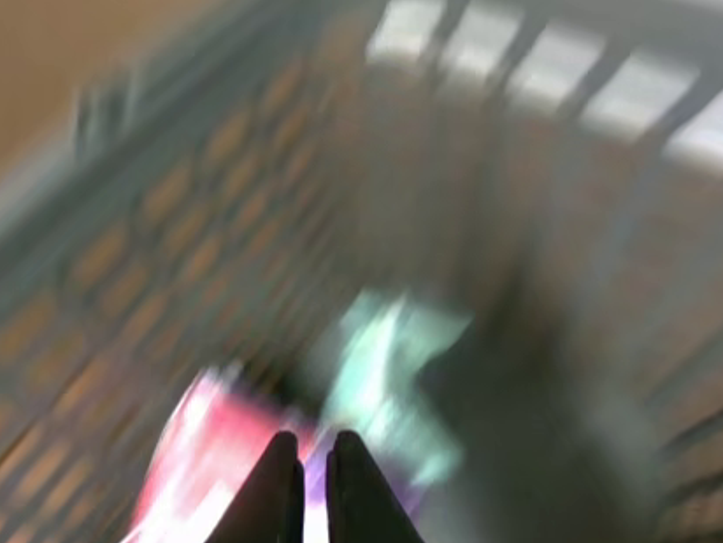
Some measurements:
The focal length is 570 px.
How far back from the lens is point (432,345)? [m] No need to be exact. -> 0.37 metres
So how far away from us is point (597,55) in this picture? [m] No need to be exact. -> 0.23 metres
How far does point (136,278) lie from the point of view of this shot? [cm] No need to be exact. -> 22 centimetres
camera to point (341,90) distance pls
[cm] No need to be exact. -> 28 centimetres
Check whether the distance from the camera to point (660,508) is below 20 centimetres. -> No
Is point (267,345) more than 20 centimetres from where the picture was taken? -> Yes
